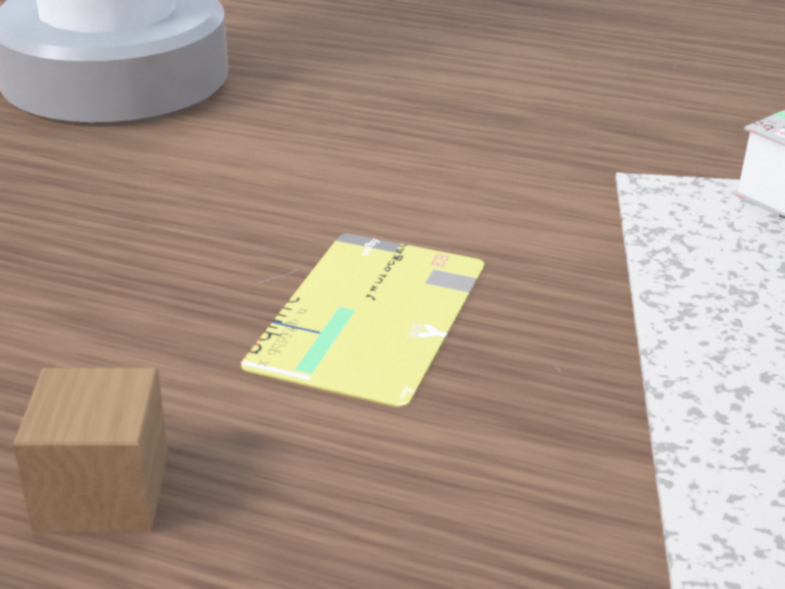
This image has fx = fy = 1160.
Operator: What's the front-to-back distance from the card located at (367, 320) to the surface at (287, 217), relative to the camera?
Robot: 5.6 centimeters
Operator: How far does the cube located at (92, 450) lie from the point of view of this shot?
Robot: 27.9 centimeters
Operator: i need the depth for the surface at (389, 383)
Robot: 34.6 centimeters
